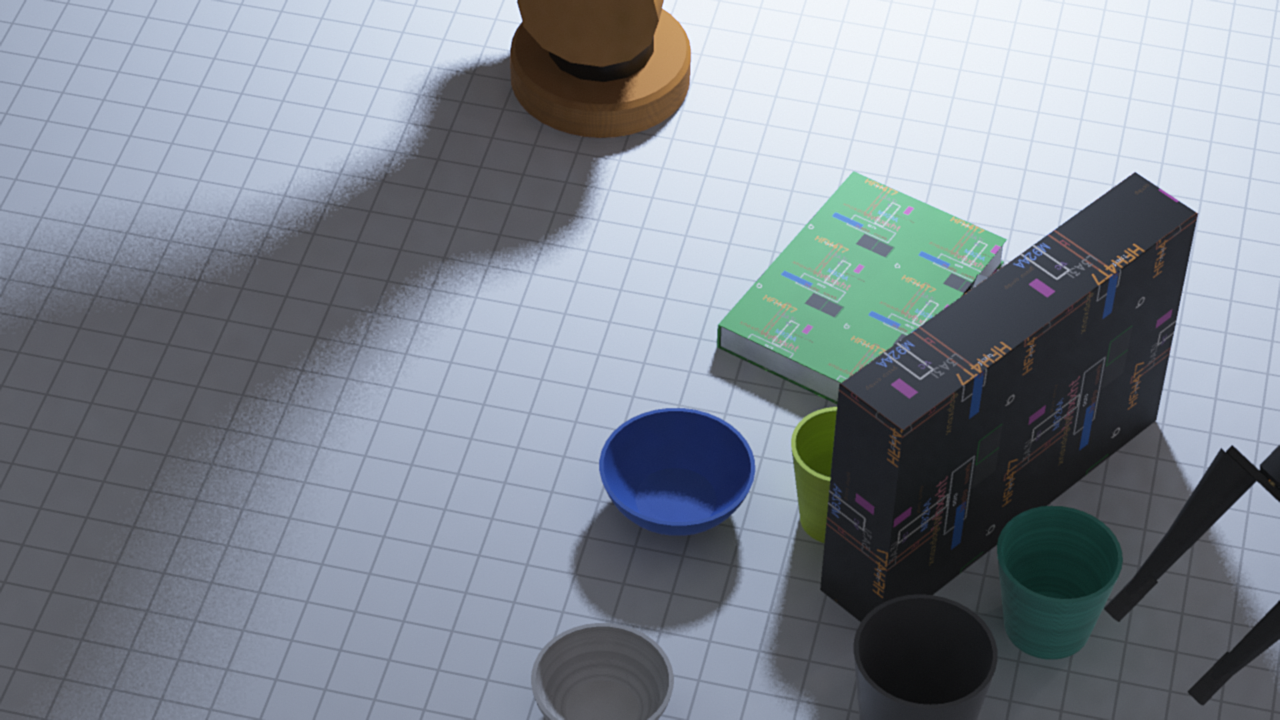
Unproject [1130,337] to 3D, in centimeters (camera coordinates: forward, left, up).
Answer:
(215.0, -33.1, 1.5)

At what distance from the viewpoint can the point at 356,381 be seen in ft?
7.477

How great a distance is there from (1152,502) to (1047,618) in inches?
7.11

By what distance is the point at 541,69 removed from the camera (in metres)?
2.459

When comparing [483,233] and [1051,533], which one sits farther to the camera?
[483,233]

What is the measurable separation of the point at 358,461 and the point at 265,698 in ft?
0.698

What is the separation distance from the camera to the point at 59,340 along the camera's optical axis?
2.302m

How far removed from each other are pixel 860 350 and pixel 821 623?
0.765 feet

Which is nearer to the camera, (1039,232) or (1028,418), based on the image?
(1028,418)

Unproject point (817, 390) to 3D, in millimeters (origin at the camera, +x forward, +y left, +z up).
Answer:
(2277, -127, -22)

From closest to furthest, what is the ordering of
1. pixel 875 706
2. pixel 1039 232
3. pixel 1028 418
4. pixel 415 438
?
pixel 875 706 < pixel 1028 418 < pixel 415 438 < pixel 1039 232

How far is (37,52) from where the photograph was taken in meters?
2.515

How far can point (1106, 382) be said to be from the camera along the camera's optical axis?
2.163m

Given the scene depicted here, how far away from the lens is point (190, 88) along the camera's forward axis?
97.99 inches

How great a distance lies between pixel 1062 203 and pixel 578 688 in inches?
23.26

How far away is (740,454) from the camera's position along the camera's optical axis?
2.198 meters

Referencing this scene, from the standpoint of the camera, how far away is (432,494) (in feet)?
7.242
